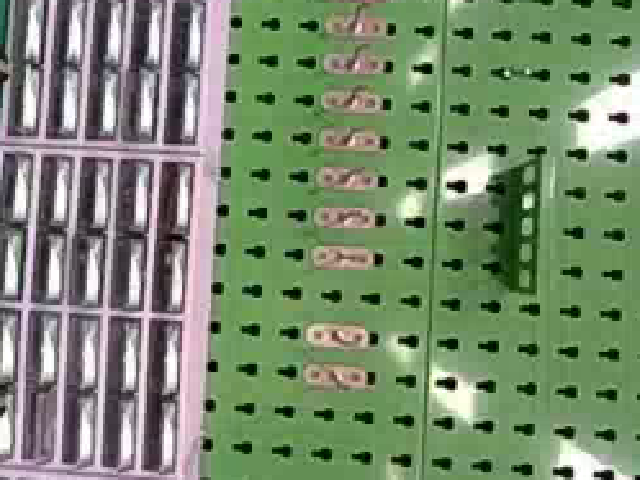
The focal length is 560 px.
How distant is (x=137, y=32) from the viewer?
55.8 cm

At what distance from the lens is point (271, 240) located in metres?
0.707

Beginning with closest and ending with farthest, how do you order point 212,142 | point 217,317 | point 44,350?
1. point 44,350
2. point 212,142
3. point 217,317

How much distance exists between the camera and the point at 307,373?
0.703 meters

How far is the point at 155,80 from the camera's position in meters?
0.546

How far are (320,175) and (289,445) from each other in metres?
0.343

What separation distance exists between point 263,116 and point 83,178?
0.843ft

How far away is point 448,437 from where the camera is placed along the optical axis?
71.3 cm

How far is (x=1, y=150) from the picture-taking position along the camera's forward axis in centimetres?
53.6

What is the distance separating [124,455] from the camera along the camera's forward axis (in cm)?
53.8

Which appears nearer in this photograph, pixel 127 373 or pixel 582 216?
pixel 127 373

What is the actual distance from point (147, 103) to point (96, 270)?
17.5 cm

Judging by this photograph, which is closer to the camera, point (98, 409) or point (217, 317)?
point (98, 409)

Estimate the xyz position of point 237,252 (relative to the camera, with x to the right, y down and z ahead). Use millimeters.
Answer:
(-106, 16, 704)

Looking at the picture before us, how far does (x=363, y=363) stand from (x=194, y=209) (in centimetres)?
30.3

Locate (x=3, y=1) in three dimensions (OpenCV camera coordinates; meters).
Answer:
(-0.326, -0.248, 0.532)

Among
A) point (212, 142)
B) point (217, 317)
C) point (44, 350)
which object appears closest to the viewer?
point (44, 350)

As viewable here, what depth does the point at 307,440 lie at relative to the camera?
700mm

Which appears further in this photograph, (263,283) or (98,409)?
(263,283)

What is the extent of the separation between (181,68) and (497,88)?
1.335ft

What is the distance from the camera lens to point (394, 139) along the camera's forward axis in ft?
2.370

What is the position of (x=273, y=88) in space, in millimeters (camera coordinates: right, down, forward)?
(-61, -197, 715)

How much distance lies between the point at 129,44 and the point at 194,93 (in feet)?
0.285
